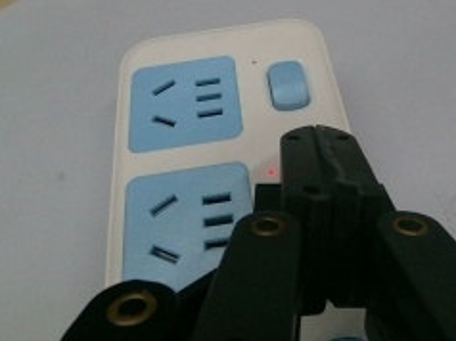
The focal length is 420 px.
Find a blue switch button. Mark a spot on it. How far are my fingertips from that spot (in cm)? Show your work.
Where the fingertips would meet: pixel (322, 168), depth ≈ 11.2 cm
Blue switch button: pixel (288, 83), depth ≈ 13.0 cm
Ahead = object depth − fingertip depth = 13.0 − 11.2 = 1.8 cm
Right of the fingertips ≈ -0.9 cm
Down from the fingertips ≈ -2.6 cm
Total distance = √(ahead² + right² + down²) = √(1.8² + (-0.9)² + (-2.6)²) = 3.3 cm
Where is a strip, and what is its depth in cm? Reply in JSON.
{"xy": [186, 154], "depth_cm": 12.1}
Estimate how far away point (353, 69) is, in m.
0.171
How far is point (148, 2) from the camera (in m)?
0.201
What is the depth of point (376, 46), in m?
0.177
